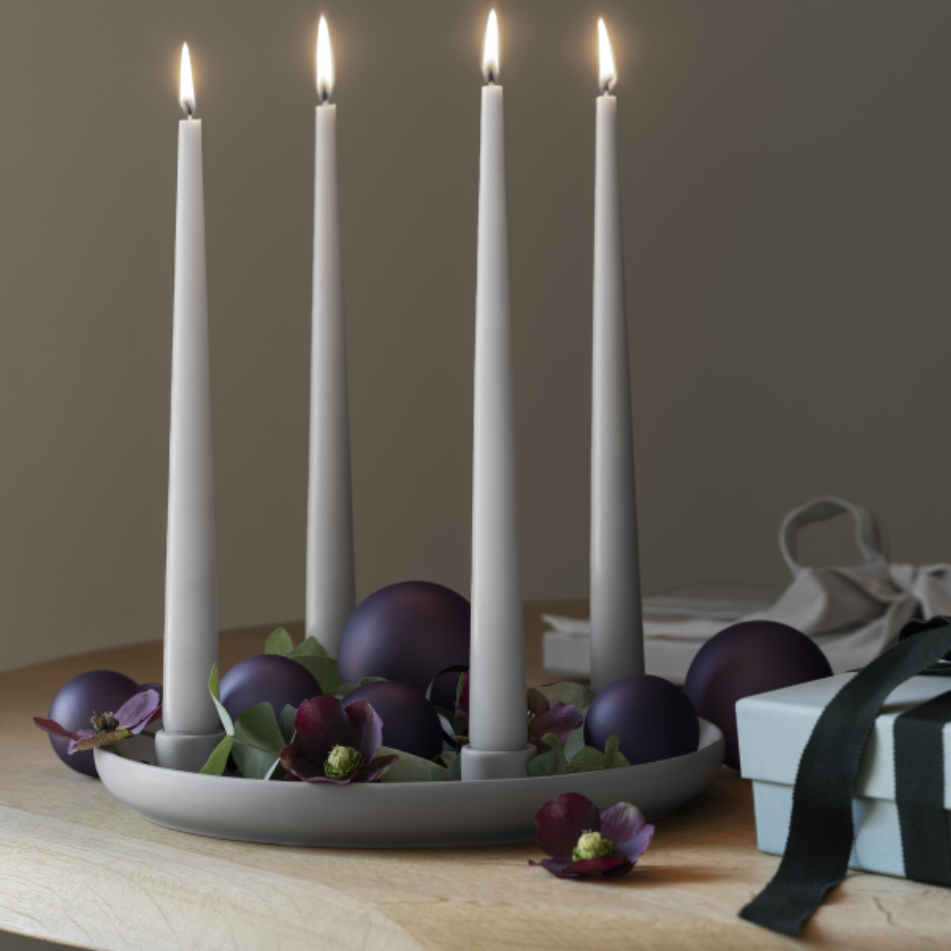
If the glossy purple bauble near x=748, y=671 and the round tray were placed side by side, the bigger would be the round tray.
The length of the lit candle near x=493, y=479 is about thirteen inches.
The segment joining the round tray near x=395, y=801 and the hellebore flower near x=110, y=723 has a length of seven inches.
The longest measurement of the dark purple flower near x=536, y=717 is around two inches.
